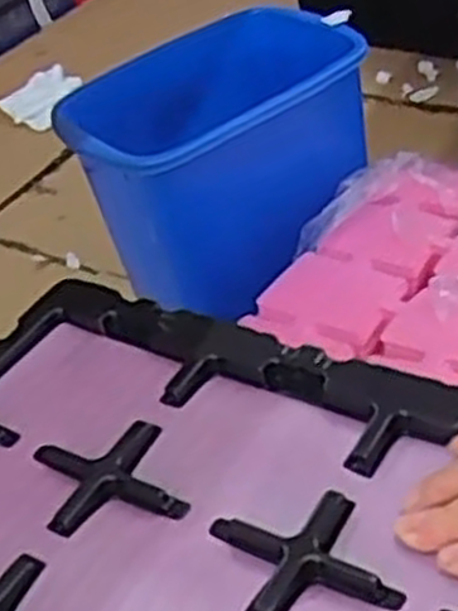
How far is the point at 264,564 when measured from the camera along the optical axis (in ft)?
1.377

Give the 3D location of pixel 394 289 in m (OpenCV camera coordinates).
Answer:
(0.121, -0.012, 0.721)

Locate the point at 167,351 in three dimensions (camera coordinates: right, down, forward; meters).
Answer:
(-0.032, 0.023, 0.529)

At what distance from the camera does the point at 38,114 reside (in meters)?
1.311

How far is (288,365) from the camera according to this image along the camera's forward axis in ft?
1.620

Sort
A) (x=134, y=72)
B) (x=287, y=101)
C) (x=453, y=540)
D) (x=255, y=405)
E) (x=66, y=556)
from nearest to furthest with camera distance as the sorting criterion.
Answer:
(x=453, y=540) < (x=66, y=556) < (x=255, y=405) < (x=287, y=101) < (x=134, y=72)

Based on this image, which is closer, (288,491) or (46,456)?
(288,491)

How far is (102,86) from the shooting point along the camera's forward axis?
84.8cm

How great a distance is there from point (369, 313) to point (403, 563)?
312 millimetres

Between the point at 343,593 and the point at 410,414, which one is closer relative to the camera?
the point at 343,593

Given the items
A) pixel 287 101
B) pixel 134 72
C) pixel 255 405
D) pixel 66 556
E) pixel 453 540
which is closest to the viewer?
pixel 453 540

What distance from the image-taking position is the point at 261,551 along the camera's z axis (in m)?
0.426

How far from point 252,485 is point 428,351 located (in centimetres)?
24.2

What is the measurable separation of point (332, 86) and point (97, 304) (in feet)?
1.107

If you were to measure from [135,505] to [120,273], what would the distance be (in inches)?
23.98

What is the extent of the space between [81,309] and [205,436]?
0.123m

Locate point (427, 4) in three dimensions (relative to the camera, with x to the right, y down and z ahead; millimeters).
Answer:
(254, -386, 1229)

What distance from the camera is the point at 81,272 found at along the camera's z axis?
1.049 metres

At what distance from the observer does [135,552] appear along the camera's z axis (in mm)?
439

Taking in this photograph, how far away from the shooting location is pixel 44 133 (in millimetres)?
1279

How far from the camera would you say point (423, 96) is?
115.8cm

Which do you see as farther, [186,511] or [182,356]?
[182,356]

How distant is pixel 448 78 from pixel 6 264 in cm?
55.5
